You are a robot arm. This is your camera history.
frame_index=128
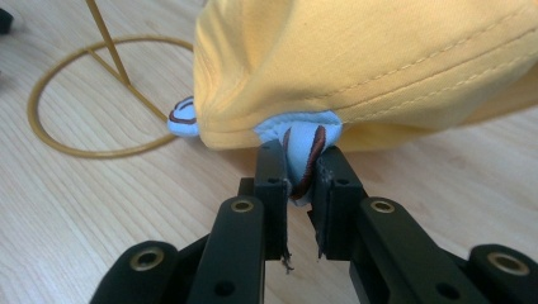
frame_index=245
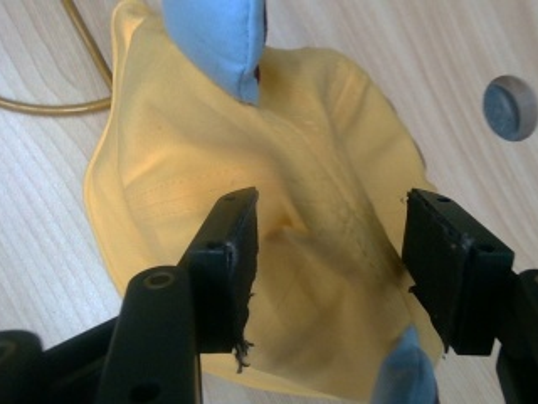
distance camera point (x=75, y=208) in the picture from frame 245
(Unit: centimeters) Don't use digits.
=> Twenty-one centimetres
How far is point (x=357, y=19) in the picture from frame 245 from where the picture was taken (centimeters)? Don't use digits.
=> Twenty-four centimetres
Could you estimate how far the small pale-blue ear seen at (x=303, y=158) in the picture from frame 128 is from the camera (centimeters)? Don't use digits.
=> Ten centimetres
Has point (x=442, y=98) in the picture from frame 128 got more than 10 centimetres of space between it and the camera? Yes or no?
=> No
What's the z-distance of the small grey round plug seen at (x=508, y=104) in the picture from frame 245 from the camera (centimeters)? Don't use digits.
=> Twenty-six centimetres
